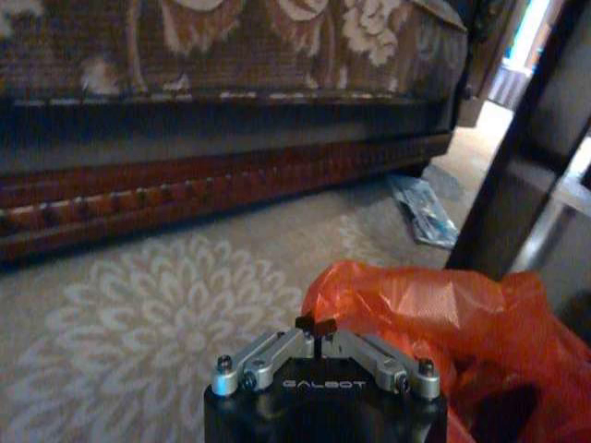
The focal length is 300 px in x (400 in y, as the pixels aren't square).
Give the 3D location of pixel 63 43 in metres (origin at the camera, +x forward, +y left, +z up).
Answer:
(0.293, 0.232, 0.133)

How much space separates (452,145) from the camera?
1866 millimetres

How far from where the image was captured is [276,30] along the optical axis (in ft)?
1.484

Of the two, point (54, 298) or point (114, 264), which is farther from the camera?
point (114, 264)

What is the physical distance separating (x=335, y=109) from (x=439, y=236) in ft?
1.607

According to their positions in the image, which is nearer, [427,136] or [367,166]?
[367,166]

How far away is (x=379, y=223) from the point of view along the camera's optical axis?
934 mm

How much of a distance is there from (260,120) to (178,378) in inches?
14.85

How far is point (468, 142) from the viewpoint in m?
2.044

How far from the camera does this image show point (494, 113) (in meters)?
3.381

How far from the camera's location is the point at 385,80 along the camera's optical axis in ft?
2.237

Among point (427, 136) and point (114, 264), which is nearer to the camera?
point (114, 264)

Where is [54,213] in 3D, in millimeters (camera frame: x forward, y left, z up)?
(418, 342, 11)

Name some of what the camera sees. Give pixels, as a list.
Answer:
- bag [416,315]

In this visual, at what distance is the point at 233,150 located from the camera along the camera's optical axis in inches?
23.26

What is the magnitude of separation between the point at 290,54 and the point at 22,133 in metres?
0.365

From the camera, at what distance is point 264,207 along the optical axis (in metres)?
0.818

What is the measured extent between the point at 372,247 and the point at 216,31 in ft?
1.912
